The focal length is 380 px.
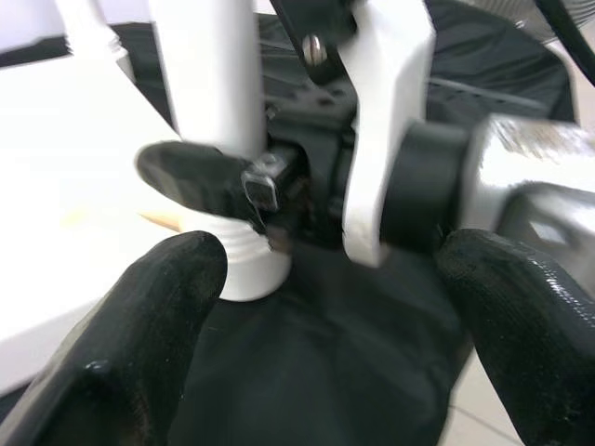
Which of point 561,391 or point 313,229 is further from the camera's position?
point 313,229

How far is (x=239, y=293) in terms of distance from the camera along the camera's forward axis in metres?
0.21

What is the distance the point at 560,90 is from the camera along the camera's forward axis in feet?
1.48

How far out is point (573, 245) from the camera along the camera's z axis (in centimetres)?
9.4

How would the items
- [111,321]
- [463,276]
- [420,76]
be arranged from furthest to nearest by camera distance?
1. [420,76]
2. [463,276]
3. [111,321]

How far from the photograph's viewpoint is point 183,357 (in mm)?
74

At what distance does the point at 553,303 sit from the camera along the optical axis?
0.211 feet

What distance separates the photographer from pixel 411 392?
18.7cm

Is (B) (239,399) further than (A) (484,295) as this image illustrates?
Yes

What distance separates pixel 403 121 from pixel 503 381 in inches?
3.00

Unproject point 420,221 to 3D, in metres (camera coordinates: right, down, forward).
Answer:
(0.036, 0.000, 0.115)

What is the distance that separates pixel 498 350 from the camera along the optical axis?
0.249 feet

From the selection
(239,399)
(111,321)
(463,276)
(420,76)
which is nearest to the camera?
(111,321)

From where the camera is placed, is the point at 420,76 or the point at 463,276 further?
the point at 420,76

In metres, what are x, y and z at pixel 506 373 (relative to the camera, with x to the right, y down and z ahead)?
(0.040, 0.029, 0.074)

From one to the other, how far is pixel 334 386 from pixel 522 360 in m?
0.14

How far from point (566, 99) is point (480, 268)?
0.47 meters

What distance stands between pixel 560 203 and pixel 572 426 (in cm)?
5.5

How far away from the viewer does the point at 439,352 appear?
0.21m

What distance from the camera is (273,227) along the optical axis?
0.13 m

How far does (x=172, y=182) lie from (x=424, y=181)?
93 millimetres

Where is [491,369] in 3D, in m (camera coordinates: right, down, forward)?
(0.041, 0.031, 0.081)

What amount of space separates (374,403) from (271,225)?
0.364ft
